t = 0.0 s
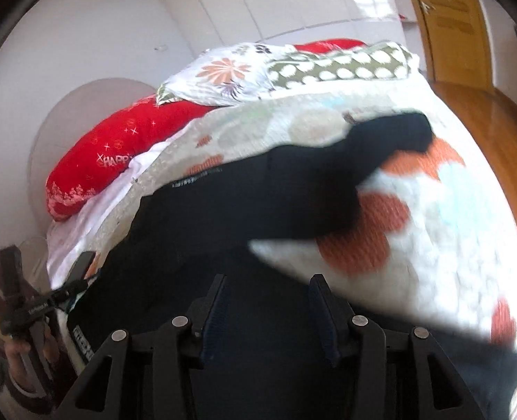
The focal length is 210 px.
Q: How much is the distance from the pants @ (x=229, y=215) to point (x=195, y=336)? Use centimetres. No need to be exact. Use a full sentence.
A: The distance of the pants @ (x=229, y=215) from point (x=195, y=336) is about 17 centimetres.
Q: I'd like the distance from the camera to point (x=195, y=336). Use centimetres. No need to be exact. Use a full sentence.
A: The estimated depth of point (x=195, y=336) from the camera is 7 centimetres.
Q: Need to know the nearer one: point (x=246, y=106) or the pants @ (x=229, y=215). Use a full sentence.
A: In the comparison between point (x=246, y=106) and the pants @ (x=229, y=215), the closer to the camera is the pants @ (x=229, y=215).
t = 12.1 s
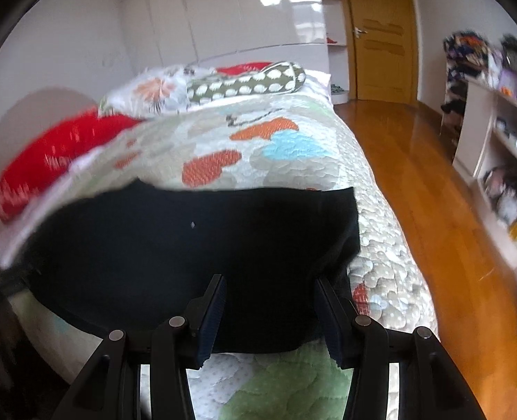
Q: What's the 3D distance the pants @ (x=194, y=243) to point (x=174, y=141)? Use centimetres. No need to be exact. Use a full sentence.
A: distance from the pants @ (x=194, y=243) to point (x=174, y=141) is roughly 36 centimetres
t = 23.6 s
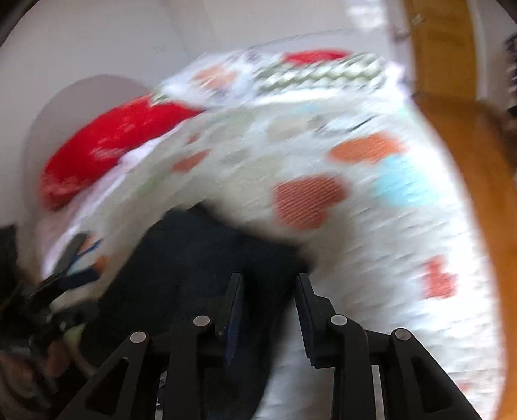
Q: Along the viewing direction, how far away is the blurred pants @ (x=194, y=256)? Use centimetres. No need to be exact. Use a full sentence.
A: The blurred pants @ (x=194, y=256) are at a depth of 20 centimetres.
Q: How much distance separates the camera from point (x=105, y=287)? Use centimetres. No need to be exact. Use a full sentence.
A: The distance from the camera to point (x=105, y=287) comes out to 24 centimetres.
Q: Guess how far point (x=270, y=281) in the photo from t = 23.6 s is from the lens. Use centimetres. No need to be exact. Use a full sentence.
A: The z-distance from the camera to point (x=270, y=281) in the photo from t = 23.6 s is 16 centimetres.
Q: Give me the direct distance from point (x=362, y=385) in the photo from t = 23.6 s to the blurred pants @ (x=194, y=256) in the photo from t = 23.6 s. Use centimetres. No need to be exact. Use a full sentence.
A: The vector from point (x=362, y=385) in the photo from t = 23.6 s to the blurred pants @ (x=194, y=256) in the photo from t = 23.6 s has a length of 18 centimetres.
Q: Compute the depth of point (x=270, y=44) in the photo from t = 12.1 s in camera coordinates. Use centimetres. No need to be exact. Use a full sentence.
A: The camera sees point (x=270, y=44) in the photo from t = 12.1 s at a depth of 158 centimetres.
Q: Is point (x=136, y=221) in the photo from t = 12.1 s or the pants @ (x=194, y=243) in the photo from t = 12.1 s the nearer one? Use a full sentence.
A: Between the pants @ (x=194, y=243) in the photo from t = 12.1 s and point (x=136, y=221) in the photo from t = 12.1 s, the nearer to the camera turns out to be the pants @ (x=194, y=243) in the photo from t = 12.1 s.
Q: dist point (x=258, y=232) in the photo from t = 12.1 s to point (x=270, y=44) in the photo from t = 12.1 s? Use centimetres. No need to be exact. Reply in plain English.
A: Straight-line distance, point (x=258, y=232) in the photo from t = 12.1 s to point (x=270, y=44) in the photo from t = 12.1 s: 213 centimetres.
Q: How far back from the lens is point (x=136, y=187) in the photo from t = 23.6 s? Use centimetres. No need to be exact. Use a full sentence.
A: Relative to the camera, point (x=136, y=187) in the photo from t = 23.6 s sits at a depth of 46 centimetres.
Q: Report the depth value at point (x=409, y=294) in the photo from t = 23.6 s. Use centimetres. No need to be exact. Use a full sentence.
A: The distance from the camera to point (x=409, y=294) in the photo from t = 23.6 s comes out to 13 centimetres.
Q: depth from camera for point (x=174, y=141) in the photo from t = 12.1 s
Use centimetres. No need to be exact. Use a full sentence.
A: The distance from the camera to point (x=174, y=141) in the photo from t = 12.1 s comes out to 44 centimetres.
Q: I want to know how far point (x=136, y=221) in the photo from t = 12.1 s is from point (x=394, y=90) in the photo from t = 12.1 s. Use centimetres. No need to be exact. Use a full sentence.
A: The actual distance between point (x=136, y=221) in the photo from t = 12.1 s and point (x=394, y=90) in the photo from t = 12.1 s is close to 304 centimetres.
